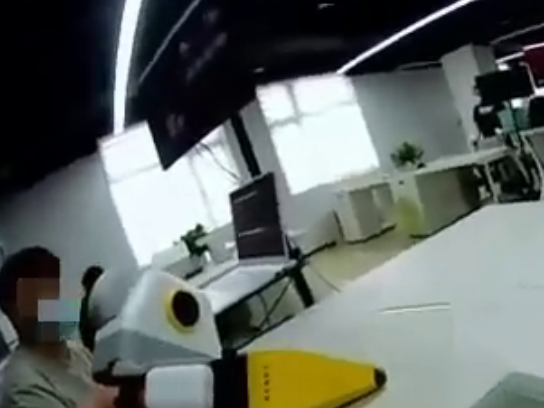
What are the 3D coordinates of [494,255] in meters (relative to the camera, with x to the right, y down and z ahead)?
(0.501, 0.103, 0.756)

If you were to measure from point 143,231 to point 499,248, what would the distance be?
172.44 inches

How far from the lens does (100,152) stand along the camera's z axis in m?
4.599

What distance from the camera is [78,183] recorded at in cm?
446.9

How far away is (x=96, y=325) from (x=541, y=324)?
53.7 centimetres

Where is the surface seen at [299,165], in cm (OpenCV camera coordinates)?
(37.1, -55.6, 548.3)

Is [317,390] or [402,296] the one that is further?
[402,296]

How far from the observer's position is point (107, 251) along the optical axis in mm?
4437

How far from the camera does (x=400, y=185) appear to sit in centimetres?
440.8

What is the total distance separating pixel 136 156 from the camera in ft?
15.469

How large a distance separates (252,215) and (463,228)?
65.4 cm

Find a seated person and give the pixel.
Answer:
[46, 374]

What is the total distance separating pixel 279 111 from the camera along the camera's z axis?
5531 millimetres

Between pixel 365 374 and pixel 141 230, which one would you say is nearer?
pixel 365 374

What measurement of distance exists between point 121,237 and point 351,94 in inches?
154.22

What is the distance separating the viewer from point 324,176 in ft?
18.212

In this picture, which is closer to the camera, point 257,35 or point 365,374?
point 365,374

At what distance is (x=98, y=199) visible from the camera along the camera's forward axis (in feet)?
14.784
